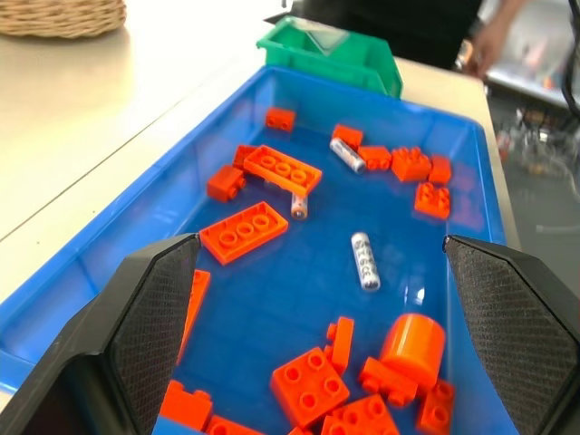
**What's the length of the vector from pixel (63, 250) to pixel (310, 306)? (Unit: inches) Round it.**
6 inches

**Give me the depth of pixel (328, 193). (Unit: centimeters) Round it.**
32 centimeters

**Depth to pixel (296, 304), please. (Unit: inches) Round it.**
9 inches

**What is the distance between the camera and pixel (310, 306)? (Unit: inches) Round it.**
9 inches

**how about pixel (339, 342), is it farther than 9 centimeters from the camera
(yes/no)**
Yes

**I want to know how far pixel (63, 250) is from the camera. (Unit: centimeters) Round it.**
17 centimeters

